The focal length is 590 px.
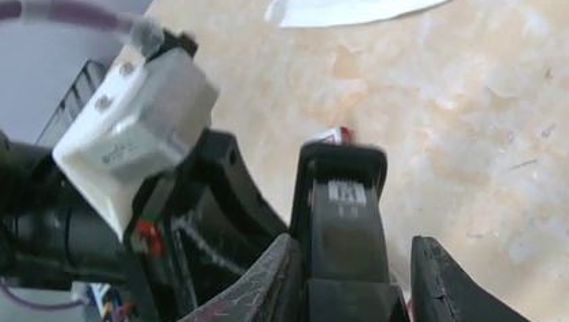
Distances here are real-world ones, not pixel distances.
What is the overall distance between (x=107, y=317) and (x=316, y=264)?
1.780 ft

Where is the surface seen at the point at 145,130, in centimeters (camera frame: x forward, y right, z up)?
(21.1, -4.6, 1.0)

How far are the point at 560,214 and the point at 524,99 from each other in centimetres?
8.0

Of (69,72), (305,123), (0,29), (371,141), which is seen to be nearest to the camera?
(371,141)

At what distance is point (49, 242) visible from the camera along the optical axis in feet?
0.95

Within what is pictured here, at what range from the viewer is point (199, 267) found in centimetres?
26.6

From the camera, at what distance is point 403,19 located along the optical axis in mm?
451

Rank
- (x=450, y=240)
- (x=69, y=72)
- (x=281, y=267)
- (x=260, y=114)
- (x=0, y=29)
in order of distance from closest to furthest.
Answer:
(x=281, y=267) → (x=450, y=240) → (x=260, y=114) → (x=0, y=29) → (x=69, y=72)

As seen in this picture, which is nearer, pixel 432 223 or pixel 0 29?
pixel 432 223

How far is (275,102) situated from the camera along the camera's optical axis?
538mm

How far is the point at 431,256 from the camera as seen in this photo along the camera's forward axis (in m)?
0.12

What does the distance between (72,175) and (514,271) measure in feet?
0.83

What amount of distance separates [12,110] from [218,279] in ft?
2.13

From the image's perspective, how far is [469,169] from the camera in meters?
0.38

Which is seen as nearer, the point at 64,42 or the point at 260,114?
the point at 260,114

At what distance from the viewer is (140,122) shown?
209 millimetres

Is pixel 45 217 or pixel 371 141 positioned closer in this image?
pixel 45 217

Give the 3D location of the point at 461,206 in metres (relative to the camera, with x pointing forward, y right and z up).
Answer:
(0.378, 0.118, -0.030)

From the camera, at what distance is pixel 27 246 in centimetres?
29.4

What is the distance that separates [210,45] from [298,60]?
0.458 feet

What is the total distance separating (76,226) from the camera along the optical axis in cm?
28.4

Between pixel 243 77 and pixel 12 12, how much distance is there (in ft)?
1.22

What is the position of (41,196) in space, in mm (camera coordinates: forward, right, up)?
(291, -110, -17)
